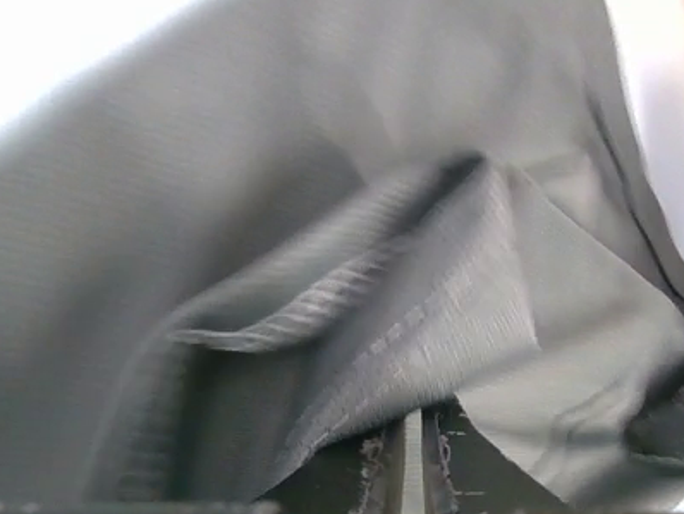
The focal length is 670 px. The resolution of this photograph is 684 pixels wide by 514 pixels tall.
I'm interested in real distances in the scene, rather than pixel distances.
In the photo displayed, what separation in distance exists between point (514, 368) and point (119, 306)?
0.325 feet

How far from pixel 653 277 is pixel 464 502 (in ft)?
0.550

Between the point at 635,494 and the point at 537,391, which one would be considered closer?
the point at 537,391

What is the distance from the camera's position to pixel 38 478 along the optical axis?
11.2cm

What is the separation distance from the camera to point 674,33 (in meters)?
0.217

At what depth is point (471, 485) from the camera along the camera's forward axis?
8.3 cm

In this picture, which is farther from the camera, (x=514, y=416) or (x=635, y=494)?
(x=635, y=494)

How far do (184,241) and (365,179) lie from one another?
44mm

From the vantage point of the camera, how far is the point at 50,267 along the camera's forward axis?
0.114 metres

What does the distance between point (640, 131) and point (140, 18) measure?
6.17 inches

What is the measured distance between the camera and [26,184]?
0.369ft

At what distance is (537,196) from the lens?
0.586 ft

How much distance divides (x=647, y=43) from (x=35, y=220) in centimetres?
18.4

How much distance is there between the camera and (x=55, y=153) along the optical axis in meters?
0.115

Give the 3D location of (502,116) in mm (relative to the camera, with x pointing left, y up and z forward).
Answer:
(-42, 37, 174)

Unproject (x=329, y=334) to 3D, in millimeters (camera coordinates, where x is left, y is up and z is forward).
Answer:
(3, -16, 138)

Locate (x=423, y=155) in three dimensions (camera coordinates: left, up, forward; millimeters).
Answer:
(-19, 24, 160)

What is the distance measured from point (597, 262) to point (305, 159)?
0.099 metres

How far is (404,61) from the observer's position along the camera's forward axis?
0.511 ft

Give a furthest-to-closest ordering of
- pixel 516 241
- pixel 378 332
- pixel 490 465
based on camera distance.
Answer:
pixel 516 241 → pixel 378 332 → pixel 490 465

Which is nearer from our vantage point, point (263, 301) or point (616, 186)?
point (263, 301)

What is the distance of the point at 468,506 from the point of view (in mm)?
76

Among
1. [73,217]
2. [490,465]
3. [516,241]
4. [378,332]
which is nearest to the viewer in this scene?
[490,465]
